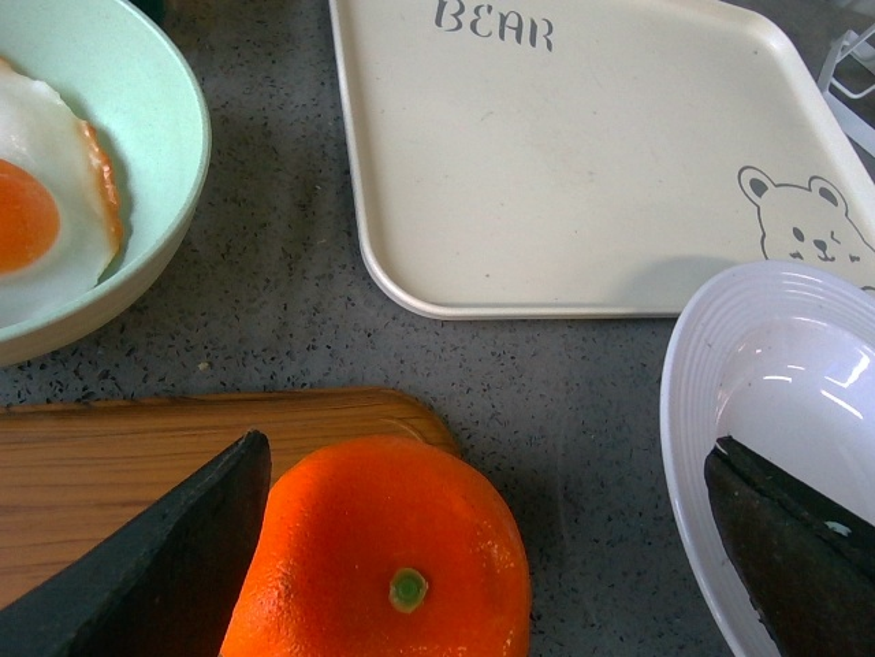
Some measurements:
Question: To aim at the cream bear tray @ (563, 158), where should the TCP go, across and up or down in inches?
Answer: right 2.3 inches, up 0.3 inches

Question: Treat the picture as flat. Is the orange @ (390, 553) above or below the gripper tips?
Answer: below

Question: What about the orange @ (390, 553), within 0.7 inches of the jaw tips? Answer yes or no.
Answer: no

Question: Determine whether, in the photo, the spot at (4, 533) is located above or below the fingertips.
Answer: below

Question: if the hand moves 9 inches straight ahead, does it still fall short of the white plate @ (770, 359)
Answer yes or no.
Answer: no

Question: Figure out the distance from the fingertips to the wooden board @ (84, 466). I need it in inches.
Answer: 4.5 inches

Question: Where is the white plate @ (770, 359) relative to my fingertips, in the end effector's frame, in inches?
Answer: right 5.9 inches, down 2.7 inches, forward 5.5 inches

